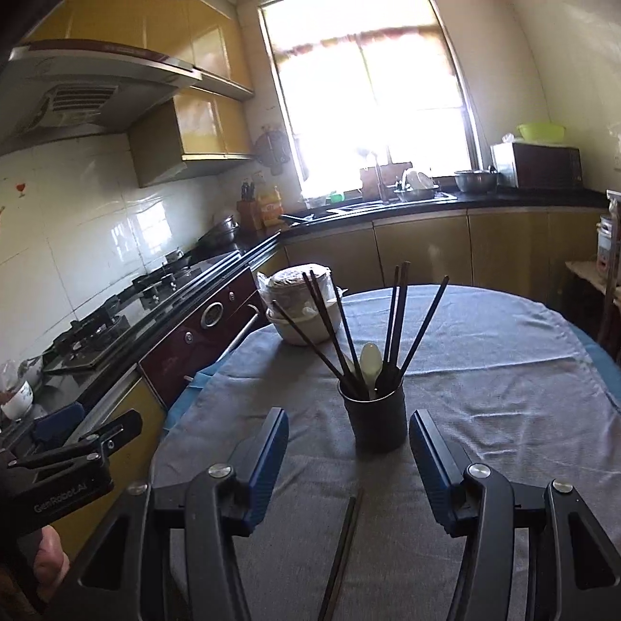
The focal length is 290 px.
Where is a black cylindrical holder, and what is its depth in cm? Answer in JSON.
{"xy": [379, 415], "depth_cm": 34.0}
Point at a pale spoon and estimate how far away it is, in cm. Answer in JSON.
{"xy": [371, 360], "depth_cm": 38.5}
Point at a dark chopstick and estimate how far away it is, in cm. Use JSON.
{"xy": [343, 544], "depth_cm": 27.1}
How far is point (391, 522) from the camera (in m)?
0.286
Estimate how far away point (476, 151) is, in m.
1.443
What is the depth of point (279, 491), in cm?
35.0
